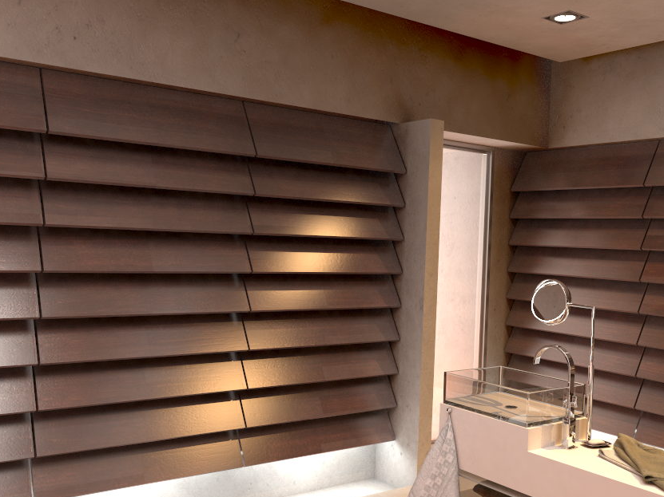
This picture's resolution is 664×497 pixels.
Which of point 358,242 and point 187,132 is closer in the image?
point 187,132

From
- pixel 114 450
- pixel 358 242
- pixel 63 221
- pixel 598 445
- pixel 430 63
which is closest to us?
pixel 598 445

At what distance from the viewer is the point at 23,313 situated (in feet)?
9.22

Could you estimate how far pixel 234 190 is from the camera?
336 cm

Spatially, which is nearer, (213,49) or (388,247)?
(213,49)

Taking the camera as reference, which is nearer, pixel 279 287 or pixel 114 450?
pixel 114 450

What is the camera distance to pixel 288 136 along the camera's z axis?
3.60 meters

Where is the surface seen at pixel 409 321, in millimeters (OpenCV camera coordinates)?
(431, 405, 3972)

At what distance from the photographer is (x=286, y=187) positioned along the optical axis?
11.7 feet

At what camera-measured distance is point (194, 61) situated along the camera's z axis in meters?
3.29

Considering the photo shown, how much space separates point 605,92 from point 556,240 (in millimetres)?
989

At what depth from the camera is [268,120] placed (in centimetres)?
358

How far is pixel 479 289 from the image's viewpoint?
4.93m

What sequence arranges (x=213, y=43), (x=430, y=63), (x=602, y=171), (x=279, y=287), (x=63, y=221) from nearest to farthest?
(x=63, y=221), (x=213, y=43), (x=279, y=287), (x=430, y=63), (x=602, y=171)

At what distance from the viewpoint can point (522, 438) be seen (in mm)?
2514

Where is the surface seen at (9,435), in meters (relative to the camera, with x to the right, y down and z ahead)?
(-1.30, 0.76, 2.84)

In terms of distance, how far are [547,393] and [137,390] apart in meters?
1.73

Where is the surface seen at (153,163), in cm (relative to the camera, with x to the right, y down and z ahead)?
(-80, -38, 317)

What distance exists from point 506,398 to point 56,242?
6.24 feet

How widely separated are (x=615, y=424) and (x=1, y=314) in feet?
11.6

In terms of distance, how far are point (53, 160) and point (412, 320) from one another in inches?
81.3

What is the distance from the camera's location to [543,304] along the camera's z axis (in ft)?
9.41

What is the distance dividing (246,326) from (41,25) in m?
1.64
